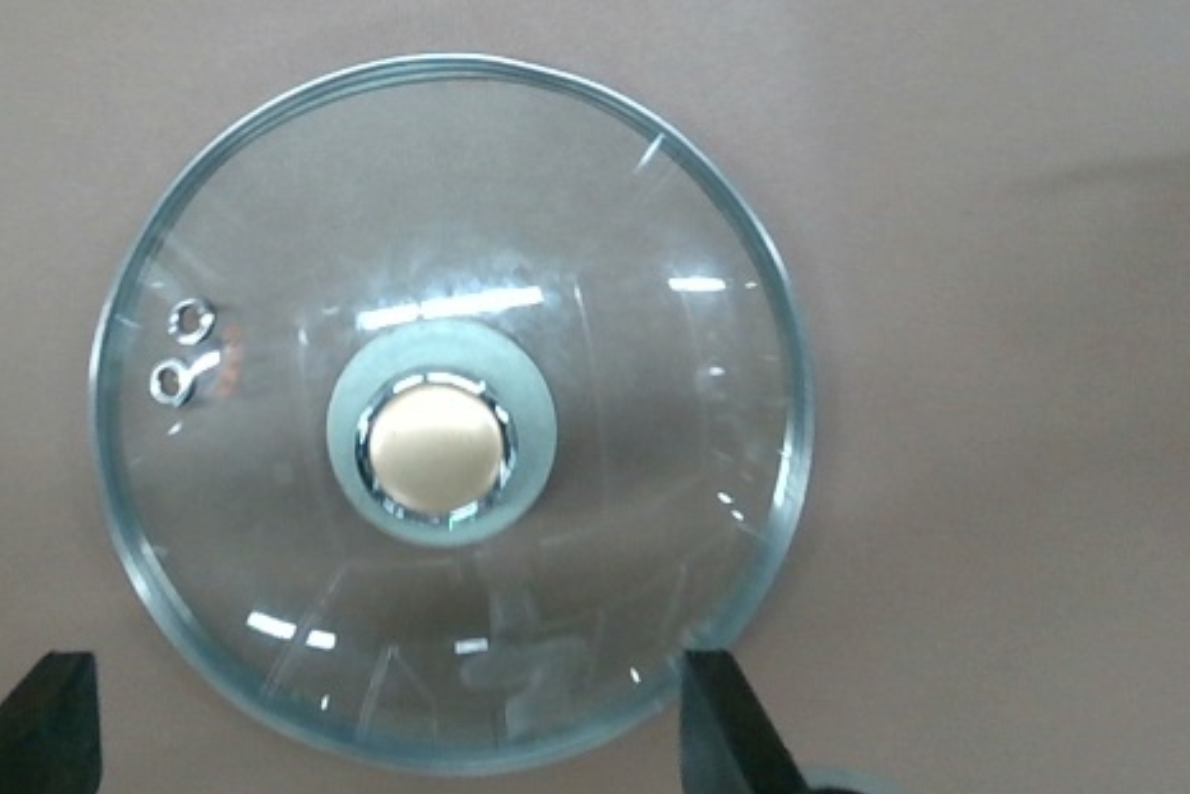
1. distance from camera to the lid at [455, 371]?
It's about 29.3 centimetres away.
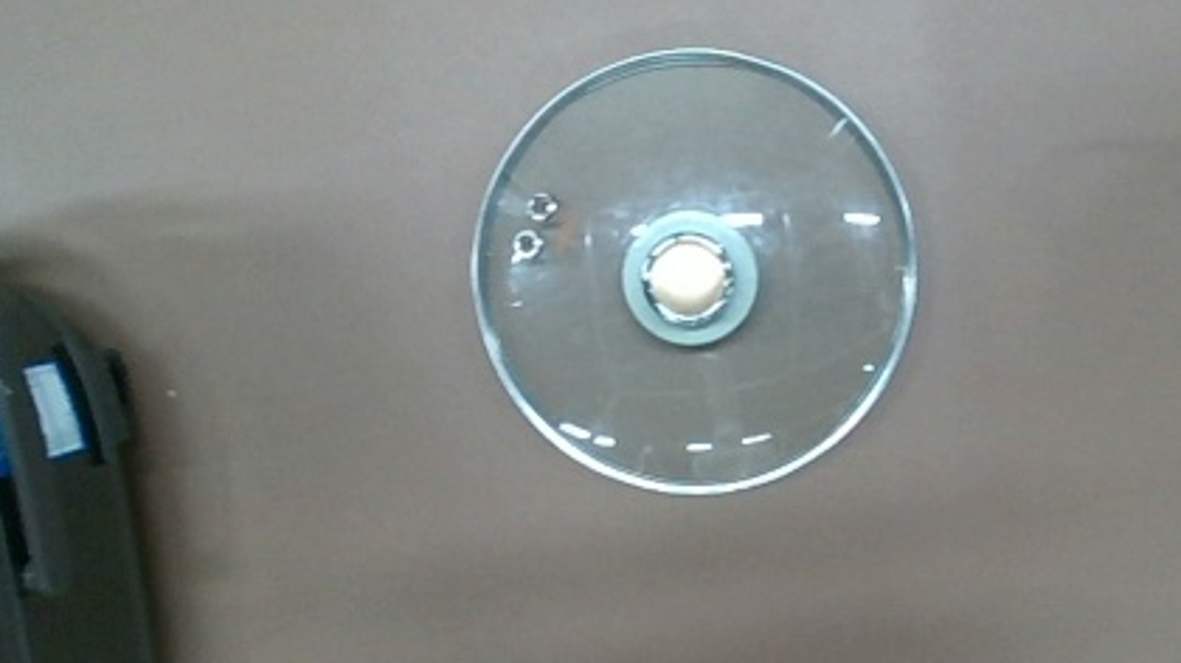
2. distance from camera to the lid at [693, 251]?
It's about 55.3 centimetres away.
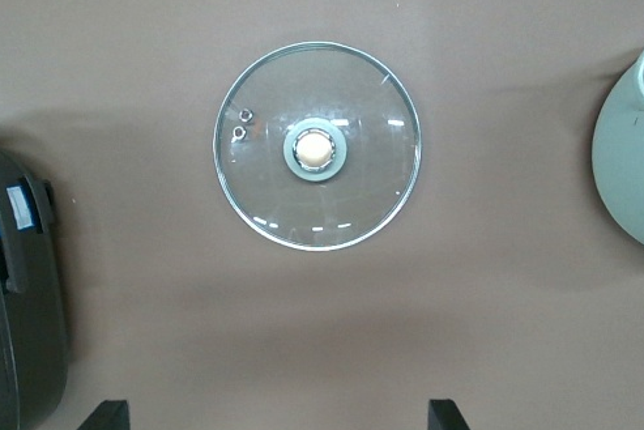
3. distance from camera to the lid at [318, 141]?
It's about 54.1 centimetres away.
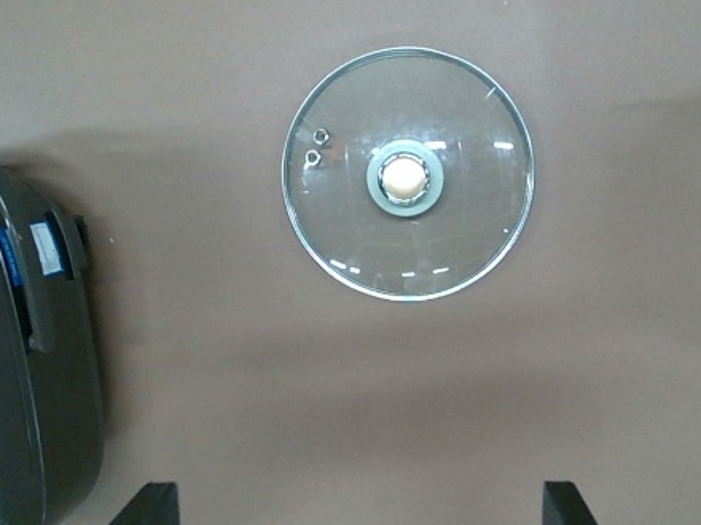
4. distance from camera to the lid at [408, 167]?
It's about 54.1 centimetres away.
